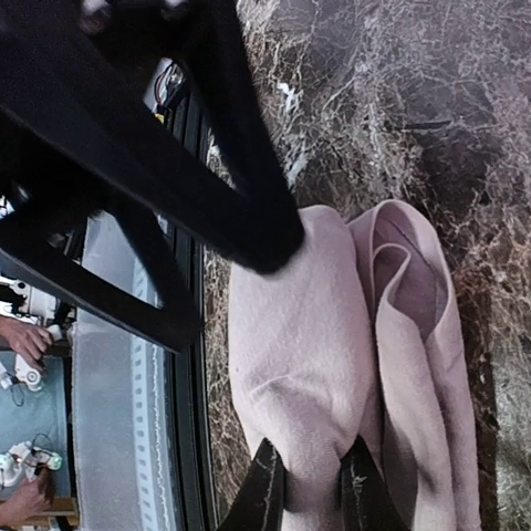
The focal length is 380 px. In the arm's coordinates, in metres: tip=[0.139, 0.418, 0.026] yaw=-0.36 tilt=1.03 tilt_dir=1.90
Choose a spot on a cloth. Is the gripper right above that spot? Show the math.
Cloth: pixel (345, 342)
Spot straight below the gripper: (360, 446)
Offset right in the picture ≈ 0.018 m, after correcting for the viewing angle (in raw pixels, the point is left of the landing spot)
Offset up in the picture ≈ 0.030 m
Picture right, in the arm's axes = (cos(yaw), sin(yaw)) = (cos(-0.36), sin(-0.36)) = (0.936, -0.352)
Picture up, in the arm's axes = (-sin(yaw), cos(yaw)) = (0.352, 0.936)
Move = offset right × picture right + offset up × picture up = 0.018 × (0.936, -0.352) + 0.030 × (0.352, 0.936) = (0.027, 0.022) m
Target = tip + move = (0.139, 0.418) + (0.027, 0.022) = (0.166, 0.440) m
Distance to move = √(0.027² + 0.022²) = 0.035 m
Lined up (within 0.02 m)? 0.035 ≥ 0.02, so no
